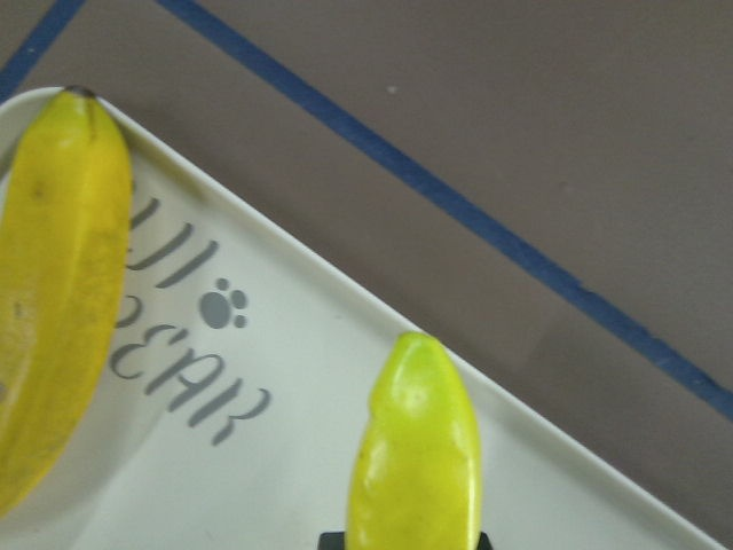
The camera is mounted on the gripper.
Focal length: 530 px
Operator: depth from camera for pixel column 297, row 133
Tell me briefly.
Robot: Close to 21.6 cm.
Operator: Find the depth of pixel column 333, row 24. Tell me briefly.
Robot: Close to 22.0 cm.
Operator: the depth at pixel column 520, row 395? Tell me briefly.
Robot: Approximately 21.0 cm.
